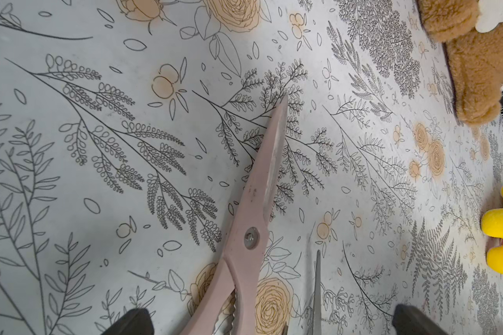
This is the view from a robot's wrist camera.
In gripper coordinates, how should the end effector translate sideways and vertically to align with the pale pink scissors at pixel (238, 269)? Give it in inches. left 0.6, down 0.9
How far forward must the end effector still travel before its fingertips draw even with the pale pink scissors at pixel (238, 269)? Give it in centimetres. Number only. 4.2
